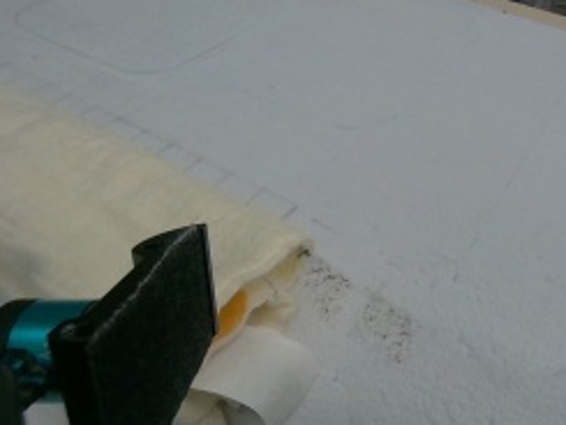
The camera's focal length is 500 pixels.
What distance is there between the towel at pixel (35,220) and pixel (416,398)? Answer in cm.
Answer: 14.9 cm
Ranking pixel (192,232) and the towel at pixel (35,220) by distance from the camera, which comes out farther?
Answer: the towel at pixel (35,220)
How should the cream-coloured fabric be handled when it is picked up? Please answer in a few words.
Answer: Grip a folded edge and lift gently.
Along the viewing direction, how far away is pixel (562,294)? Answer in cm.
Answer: 18.3 cm
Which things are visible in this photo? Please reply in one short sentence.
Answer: A cream-coloured cloth, a small orange item partly covered by it, a white flap of material, and a black and teal gripper are visible on a pale surface with dark specks.
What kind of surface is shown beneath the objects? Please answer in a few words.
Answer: A pale, marked surface with dark specks.
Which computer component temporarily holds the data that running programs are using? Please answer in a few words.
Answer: Random-access memory (RAM).
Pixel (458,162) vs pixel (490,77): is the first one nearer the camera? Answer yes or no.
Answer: yes
